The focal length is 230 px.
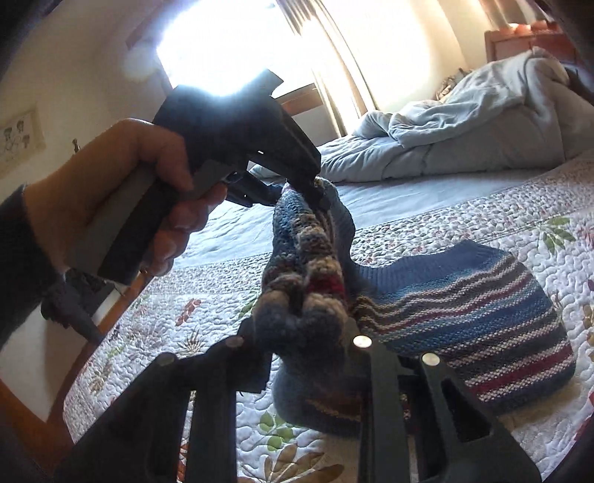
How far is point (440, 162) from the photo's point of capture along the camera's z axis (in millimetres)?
550

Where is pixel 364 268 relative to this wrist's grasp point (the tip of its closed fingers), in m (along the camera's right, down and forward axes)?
(0.124, 0.011, 0.290)

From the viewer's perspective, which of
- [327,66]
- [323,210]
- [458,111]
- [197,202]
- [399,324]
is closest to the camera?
[197,202]

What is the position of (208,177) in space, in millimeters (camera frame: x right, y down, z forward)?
(-59, -43, 136)

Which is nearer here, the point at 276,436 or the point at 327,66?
the point at 276,436

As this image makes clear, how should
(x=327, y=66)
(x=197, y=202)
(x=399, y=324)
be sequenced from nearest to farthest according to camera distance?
(x=197, y=202)
(x=399, y=324)
(x=327, y=66)

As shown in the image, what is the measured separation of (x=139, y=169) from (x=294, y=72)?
6.460 feet

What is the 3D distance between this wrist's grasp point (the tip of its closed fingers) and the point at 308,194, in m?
0.089

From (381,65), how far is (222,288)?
1.764 m

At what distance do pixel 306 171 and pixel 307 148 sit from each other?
1.8 centimetres

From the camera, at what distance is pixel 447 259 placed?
1.053ft

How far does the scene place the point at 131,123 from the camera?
8.8 cm

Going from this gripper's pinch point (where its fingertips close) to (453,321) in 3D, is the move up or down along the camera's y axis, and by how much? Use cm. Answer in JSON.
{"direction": "down", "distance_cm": 5.8}

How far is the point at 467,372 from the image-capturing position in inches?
6.29

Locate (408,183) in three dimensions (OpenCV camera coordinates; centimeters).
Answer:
(34.3, -18.6, 63.6)

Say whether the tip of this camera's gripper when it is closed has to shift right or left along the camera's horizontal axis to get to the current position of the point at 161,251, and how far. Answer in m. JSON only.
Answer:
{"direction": "left", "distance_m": 0.080}

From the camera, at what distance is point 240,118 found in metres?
0.130

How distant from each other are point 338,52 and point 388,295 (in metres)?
1.669

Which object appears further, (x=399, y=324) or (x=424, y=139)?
(x=424, y=139)

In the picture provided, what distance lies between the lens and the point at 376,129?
863mm

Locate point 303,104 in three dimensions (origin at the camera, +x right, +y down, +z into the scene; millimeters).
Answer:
(37, -1132, 1611)

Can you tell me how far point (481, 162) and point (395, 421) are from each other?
695mm

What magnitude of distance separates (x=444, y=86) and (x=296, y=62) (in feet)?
3.949

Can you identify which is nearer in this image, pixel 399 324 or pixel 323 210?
pixel 323 210

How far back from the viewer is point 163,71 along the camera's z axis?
151.0 centimetres

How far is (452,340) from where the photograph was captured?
0.648 feet

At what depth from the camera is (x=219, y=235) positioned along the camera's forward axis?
3.096 ft
